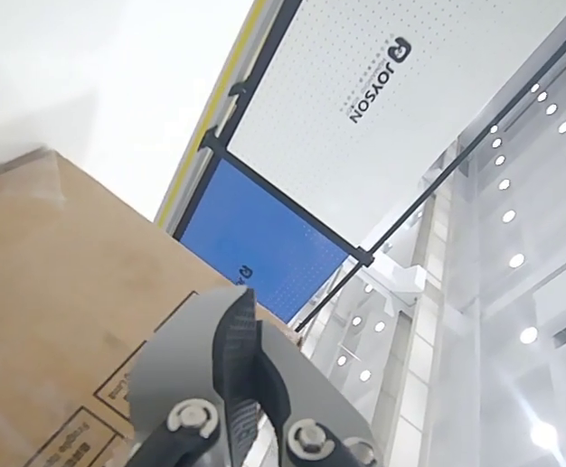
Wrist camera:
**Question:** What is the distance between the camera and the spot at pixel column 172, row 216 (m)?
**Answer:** 2.80 meters

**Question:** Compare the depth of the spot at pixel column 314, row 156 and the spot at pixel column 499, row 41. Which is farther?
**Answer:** the spot at pixel column 314, row 156

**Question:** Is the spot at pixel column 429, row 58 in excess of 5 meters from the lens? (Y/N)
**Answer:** N

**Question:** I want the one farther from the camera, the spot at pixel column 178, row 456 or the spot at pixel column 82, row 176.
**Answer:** the spot at pixel column 82, row 176

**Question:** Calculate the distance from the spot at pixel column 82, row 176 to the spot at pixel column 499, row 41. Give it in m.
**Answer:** 2.14 meters

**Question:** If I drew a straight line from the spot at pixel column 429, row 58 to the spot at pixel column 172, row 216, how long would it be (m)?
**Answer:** 1.64 meters

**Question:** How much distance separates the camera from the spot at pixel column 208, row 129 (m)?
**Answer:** 2.49 meters

